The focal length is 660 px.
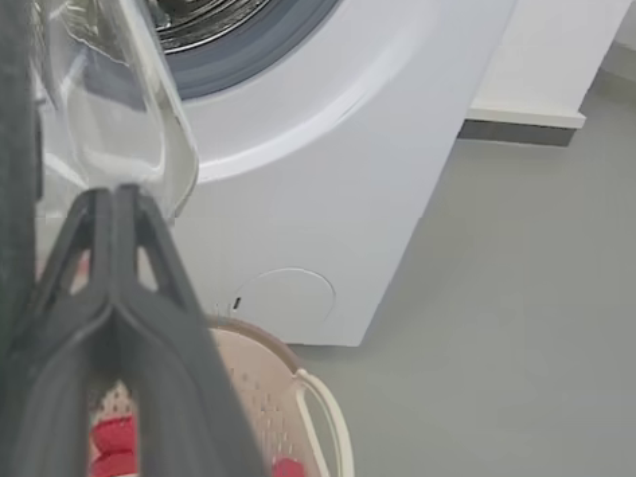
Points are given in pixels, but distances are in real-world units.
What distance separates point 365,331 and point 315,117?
0.291 metres

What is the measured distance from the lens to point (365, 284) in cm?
75.9

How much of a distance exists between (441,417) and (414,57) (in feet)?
1.393

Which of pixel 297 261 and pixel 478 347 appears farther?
pixel 478 347

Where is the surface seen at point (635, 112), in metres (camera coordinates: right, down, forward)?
(0.707, -0.297, 1.736)

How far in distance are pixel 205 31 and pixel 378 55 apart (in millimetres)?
152

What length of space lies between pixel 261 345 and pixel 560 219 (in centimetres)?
78.6

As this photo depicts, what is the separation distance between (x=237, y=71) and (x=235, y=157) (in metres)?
0.085

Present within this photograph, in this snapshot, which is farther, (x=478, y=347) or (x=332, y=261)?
(x=478, y=347)

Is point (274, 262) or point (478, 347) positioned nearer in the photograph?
point (274, 262)

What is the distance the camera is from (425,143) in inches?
25.83

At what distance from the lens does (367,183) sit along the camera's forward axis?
0.669 meters

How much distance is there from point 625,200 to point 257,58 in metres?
0.997

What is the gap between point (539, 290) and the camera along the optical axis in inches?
42.36

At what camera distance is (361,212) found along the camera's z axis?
69.2 centimetres

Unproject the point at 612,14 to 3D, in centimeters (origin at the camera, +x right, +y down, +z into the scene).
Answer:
(53.1, -41.9, 136.8)

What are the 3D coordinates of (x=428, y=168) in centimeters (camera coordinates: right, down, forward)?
(9.9, -6.7, 67.6)

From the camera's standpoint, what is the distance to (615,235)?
1.259m

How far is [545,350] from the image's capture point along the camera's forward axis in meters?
0.971

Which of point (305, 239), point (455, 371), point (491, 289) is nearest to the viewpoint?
point (305, 239)

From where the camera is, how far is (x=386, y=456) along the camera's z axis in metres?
0.758

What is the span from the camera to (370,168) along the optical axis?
658mm

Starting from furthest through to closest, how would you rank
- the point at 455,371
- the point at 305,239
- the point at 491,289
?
1. the point at 491,289
2. the point at 455,371
3. the point at 305,239
